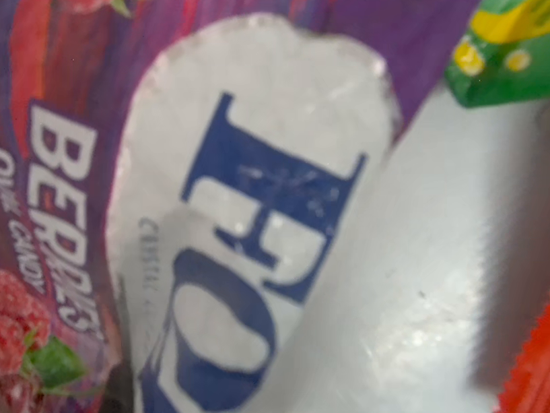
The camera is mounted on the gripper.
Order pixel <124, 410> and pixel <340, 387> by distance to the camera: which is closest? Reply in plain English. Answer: Between pixel <124, 410> and pixel <340, 387>, the lens is nearest to pixel <124, 410>.
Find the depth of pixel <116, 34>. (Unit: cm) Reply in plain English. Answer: Pixel <116, 34> lies at roughly 6.1cm from the camera.
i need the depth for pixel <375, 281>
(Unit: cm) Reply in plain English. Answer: The distance from the camera to pixel <375, 281> is 11.9cm.
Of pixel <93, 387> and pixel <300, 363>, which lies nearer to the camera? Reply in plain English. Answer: Of the two, pixel <93, 387> and pixel <300, 363>, the one nearest the camera is pixel <93, 387>.
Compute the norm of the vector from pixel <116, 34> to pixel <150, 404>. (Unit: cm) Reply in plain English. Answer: As the crow flies, pixel <116, 34> to pixel <150, 404> is 5.1cm.
